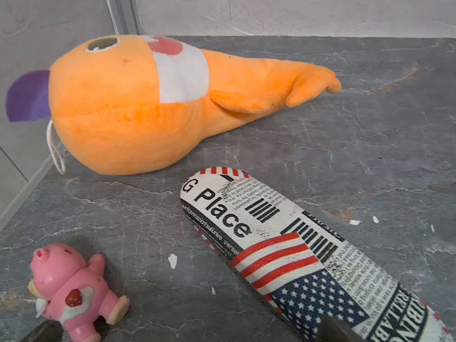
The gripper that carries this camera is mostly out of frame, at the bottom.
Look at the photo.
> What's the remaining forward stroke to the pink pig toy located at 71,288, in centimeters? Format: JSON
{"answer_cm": 4.6}
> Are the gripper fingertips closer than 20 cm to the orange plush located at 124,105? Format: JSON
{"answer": true}
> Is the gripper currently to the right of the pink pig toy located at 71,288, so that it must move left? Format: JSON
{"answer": true}
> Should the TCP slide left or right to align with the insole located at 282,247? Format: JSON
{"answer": "right"}
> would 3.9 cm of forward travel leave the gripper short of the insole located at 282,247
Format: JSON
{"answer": true}
